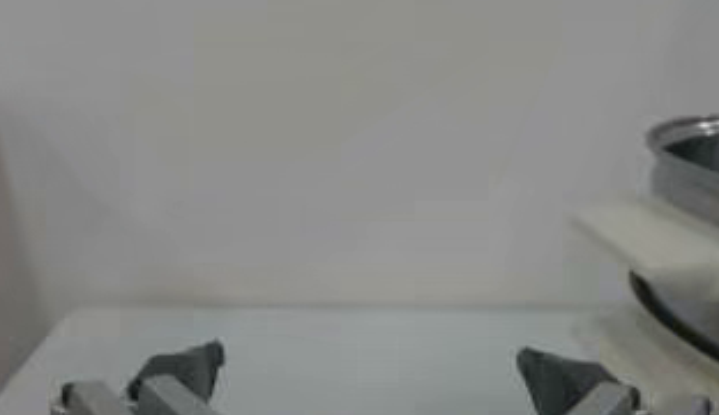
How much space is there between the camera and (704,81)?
65.8cm

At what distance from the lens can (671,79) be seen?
0.66 m

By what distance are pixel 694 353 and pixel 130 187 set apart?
504mm

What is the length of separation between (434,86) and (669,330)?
37.0cm

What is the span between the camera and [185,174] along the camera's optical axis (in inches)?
26.46

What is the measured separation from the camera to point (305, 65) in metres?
0.65

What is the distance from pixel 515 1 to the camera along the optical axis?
638mm

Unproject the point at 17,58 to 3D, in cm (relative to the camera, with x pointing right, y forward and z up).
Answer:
(-29.6, 64.2, 12.8)

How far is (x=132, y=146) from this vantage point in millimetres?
665

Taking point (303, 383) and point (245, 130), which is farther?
point (245, 130)

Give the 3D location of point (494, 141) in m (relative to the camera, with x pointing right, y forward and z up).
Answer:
(0.118, 0.670, 0.058)

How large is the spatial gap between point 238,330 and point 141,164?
17.0 cm

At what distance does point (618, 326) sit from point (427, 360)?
269 millimetres

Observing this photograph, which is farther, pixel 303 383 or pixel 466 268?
pixel 466 268

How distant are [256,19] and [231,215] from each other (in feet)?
0.57

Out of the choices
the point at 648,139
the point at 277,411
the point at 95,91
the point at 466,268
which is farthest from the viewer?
the point at 466,268

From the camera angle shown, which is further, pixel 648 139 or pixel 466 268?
pixel 466 268

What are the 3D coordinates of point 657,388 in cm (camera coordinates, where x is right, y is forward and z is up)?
(12.2, 31.6, -7.4)

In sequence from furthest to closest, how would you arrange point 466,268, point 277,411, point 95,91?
point 466,268 > point 95,91 > point 277,411

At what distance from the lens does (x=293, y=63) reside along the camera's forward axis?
64.8 centimetres

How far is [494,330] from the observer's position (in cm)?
66.7

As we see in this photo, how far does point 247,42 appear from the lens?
0.64 meters

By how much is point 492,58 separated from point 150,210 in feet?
1.08
